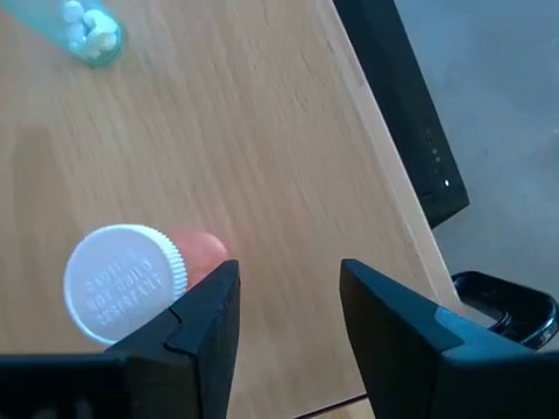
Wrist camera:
range to the surface at (42, 63) (centimetres) = 14
range to the surface at (129, 99) (centimetres) = 14
range to the surface at (412, 87) (centimetres) = 65
range to the surface at (389, 269) (centimetres) = 14
range to the surface at (172, 191) (centimetres) = 14
range to the surface at (374, 225) (centimetres) = 14
the surface at (453, 132) depth value (centimetres) = 109
measured distance the surface at (412, 87) to the surface at (374, 225) (centimetres) = 58
